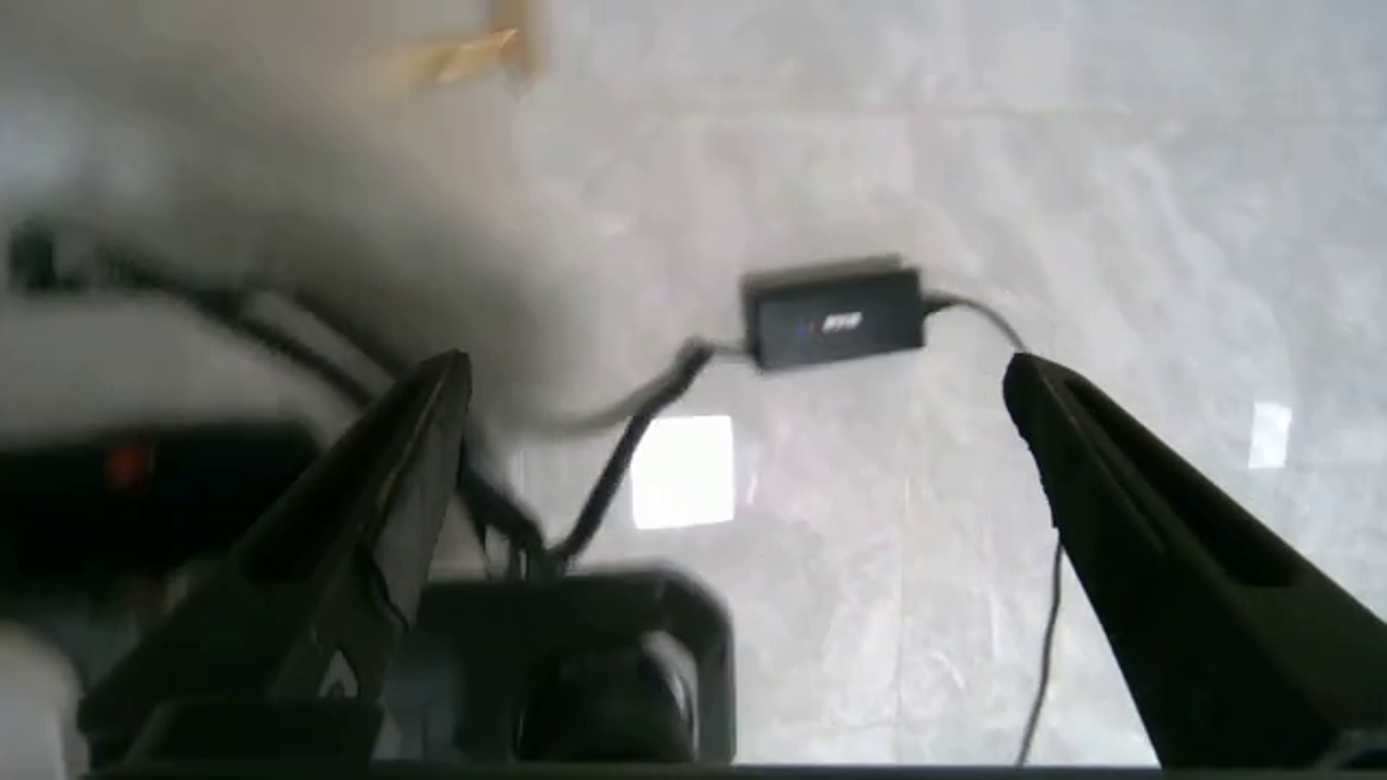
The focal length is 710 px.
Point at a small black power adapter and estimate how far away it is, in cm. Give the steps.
Location: (835, 313)
Opposite edges: (747, 326), (921, 299)
Apparent size = sqrt((921 - 747)^2 + (326 - 299)^2) = 176 px
Actual size: about 20.5 cm
Depth = focal length * actual size / apparent size = 710 * 20.5 / 176 = 82.7 cm
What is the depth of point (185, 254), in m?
0.70
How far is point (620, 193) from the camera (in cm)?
77.3
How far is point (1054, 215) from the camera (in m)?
0.87
